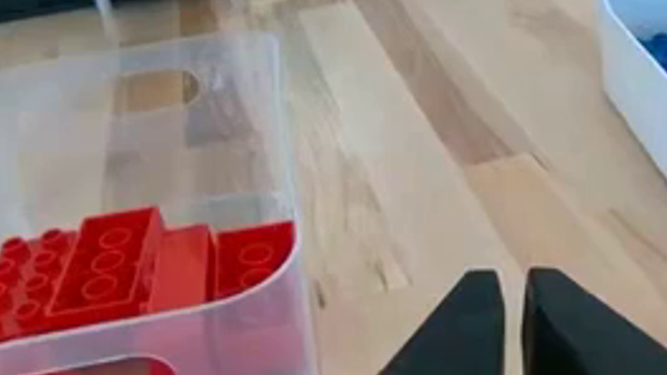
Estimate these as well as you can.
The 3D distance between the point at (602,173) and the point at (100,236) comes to 22.6 centimetres.
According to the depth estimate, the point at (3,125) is 37.9 centimetres from the camera.
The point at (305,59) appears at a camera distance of 54.7 centimetres.
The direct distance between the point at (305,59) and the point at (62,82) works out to 19.8 centimetres.
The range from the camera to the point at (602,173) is 37.9 centimetres.
